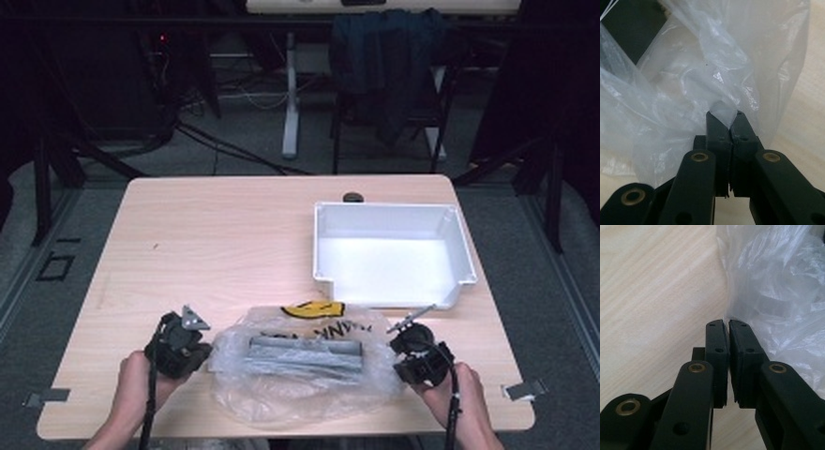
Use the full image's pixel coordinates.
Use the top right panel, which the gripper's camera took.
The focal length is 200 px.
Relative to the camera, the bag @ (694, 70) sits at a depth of 10.6 centimeters.
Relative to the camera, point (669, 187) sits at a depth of 6.5 centimeters.
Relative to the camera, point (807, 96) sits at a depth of 12.7 centimeters.
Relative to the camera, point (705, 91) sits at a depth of 10.5 centimeters.
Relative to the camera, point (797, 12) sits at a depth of 10.9 centimeters.
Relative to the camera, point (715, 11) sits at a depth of 10.4 centimeters.
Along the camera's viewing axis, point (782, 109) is 11.2 centimeters out.
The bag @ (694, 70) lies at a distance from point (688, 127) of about 2.9 centimeters.
